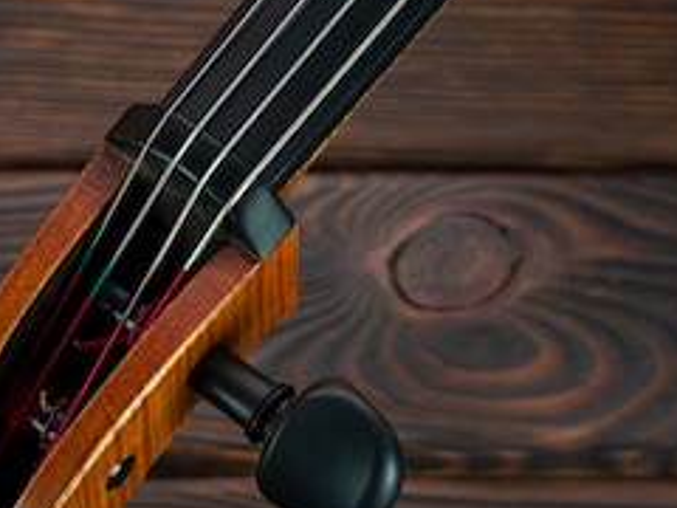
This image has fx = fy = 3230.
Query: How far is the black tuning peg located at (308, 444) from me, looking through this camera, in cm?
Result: 51.2
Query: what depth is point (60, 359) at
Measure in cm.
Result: 53.8
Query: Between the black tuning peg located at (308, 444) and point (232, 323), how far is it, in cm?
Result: 3.0
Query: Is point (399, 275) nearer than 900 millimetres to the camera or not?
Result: yep
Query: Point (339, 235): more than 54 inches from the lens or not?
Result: nope
